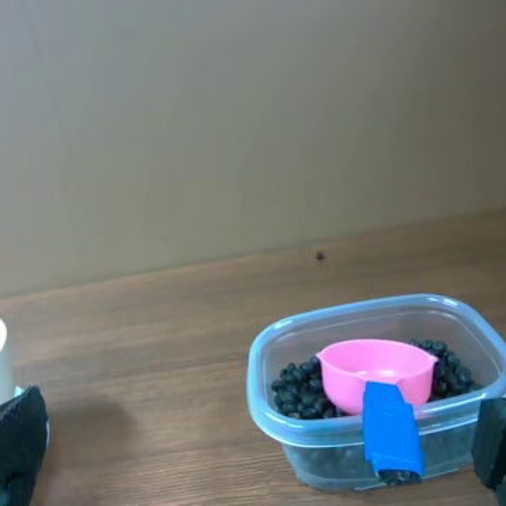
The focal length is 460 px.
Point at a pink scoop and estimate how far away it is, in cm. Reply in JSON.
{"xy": [359, 360], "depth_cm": 31.5}
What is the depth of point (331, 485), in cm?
28.3
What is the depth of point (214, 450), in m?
0.337
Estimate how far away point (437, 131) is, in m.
0.589
